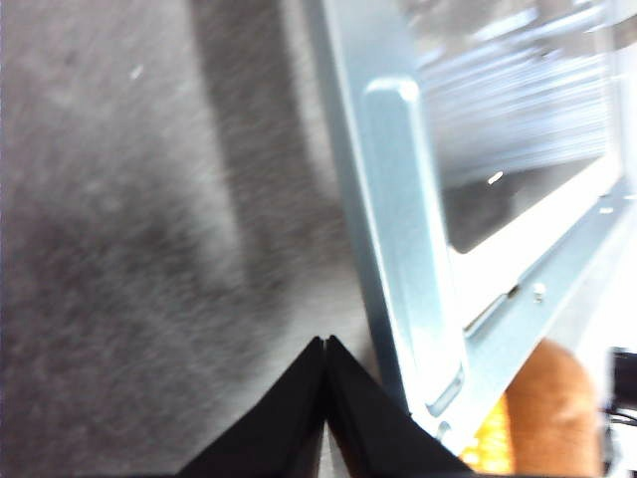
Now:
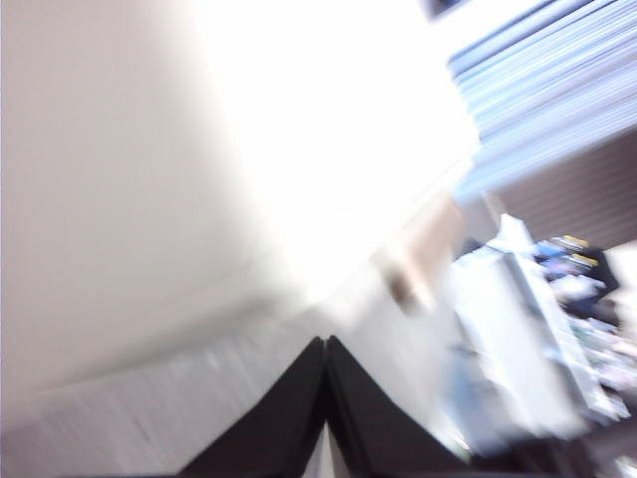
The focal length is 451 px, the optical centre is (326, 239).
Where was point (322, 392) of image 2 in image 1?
on the gripper
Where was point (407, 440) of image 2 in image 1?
on the gripper
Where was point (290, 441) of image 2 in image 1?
on the gripper
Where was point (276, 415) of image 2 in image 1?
on the gripper
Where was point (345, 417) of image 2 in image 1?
on the gripper
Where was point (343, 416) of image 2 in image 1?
on the gripper
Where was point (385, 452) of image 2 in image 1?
on the gripper
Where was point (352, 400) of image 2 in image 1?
on the gripper
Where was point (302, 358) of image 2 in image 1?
on the gripper
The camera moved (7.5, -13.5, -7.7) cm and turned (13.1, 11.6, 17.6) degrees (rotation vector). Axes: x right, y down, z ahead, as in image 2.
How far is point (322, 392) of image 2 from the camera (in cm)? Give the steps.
Match in image 1: it moves with the camera, so can't triangulate
Depth by eye: about 10.7 cm
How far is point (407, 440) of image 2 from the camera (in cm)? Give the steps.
Match in image 1: it moves with the camera, so can't triangulate
Depth by eye: about 7.2 cm
